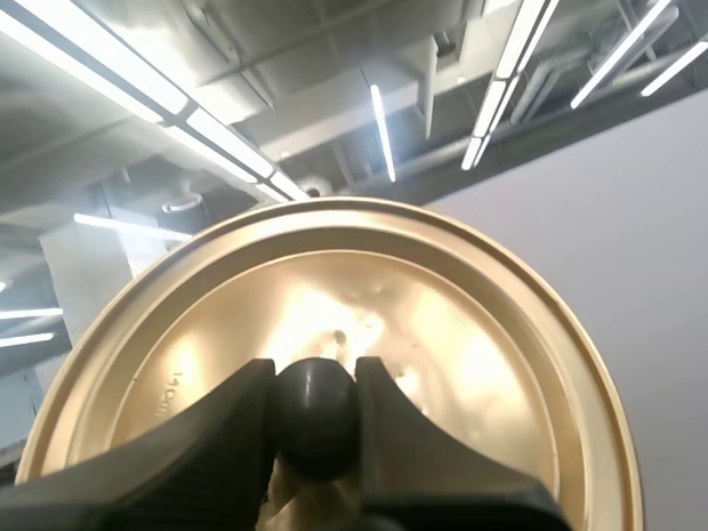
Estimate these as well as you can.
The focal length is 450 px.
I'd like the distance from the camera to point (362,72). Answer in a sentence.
The camera is separated from point (362,72) by 252.3 cm.
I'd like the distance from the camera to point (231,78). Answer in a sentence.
The camera is separated from point (231,78) by 207.6 cm.
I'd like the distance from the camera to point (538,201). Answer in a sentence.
The camera is separated from point (538,201) by 51.4 cm.
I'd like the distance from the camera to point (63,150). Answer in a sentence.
The camera is separated from point (63,150) by 215.6 cm.
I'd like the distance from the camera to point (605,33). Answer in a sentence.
The camera is separated from point (605,33) by 329.4 cm.
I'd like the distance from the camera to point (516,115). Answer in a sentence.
The camera is separated from point (516,115) by 393.0 cm.
